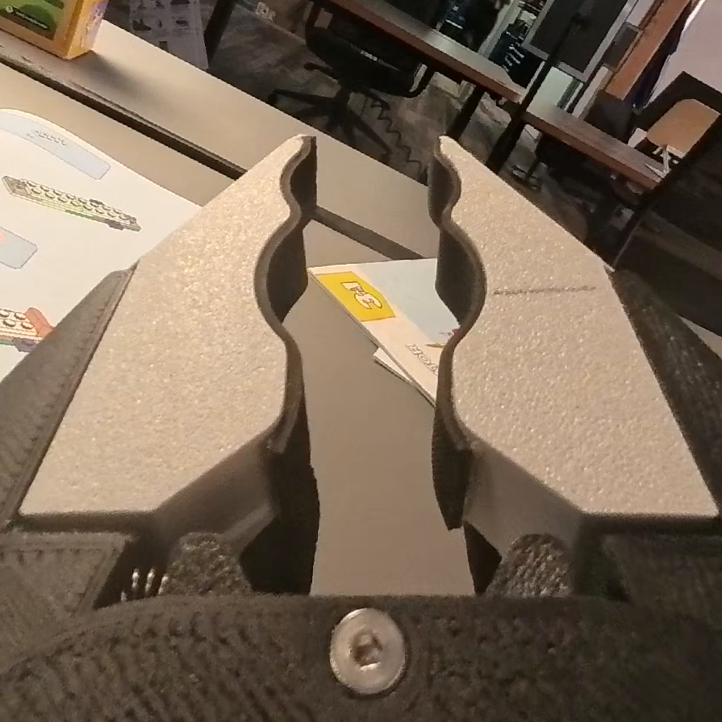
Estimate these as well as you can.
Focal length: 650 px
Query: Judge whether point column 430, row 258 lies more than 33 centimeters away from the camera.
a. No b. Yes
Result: b
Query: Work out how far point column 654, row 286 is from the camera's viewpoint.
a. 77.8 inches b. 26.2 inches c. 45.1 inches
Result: a
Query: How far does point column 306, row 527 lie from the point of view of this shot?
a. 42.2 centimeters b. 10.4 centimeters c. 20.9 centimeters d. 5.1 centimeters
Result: c
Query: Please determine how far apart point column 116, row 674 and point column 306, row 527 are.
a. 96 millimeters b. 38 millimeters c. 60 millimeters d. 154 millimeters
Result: d
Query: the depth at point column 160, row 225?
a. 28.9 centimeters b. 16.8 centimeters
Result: a
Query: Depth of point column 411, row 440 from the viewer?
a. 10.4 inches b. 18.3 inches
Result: a
